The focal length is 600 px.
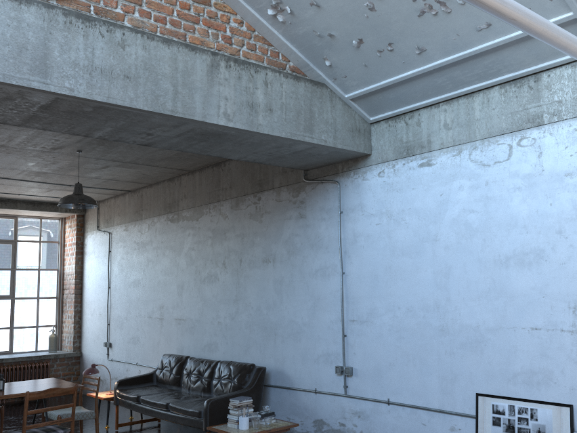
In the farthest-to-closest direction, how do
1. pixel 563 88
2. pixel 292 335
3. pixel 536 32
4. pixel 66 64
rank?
pixel 292 335 > pixel 563 88 > pixel 66 64 > pixel 536 32

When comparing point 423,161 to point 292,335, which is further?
point 292,335

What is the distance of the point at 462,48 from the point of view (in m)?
5.21

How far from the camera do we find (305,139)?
5999 mm

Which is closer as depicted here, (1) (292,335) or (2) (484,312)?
(2) (484,312)

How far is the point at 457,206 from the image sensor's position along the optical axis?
224 inches

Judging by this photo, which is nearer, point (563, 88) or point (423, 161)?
point (563, 88)

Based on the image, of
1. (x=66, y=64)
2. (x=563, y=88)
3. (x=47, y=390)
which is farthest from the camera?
(x=47, y=390)

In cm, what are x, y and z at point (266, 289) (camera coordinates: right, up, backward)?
(-29, -96, -792)

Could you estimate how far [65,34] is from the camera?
456cm

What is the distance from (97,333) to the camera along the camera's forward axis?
1208cm

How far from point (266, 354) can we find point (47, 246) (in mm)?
7426

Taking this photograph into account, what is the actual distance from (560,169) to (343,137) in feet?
7.38

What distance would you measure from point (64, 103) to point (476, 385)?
14.0ft

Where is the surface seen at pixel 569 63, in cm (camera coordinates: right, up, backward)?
(235, 128, -493)

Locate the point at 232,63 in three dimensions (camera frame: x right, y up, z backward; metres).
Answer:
(-0.51, 1.40, -5.53)

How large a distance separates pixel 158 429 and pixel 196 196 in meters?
3.50

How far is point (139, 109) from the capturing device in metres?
4.90

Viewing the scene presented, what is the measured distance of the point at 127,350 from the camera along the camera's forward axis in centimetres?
1098

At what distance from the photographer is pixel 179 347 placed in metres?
9.57

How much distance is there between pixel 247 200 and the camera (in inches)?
330

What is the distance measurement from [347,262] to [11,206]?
8097mm

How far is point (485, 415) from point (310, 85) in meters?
3.57
